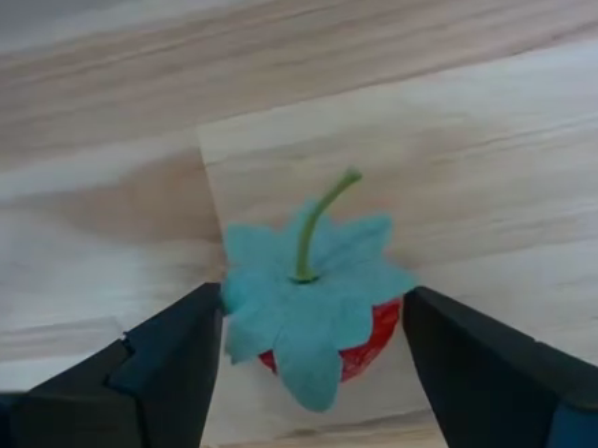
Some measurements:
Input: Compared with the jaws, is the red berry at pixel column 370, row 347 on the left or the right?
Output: right
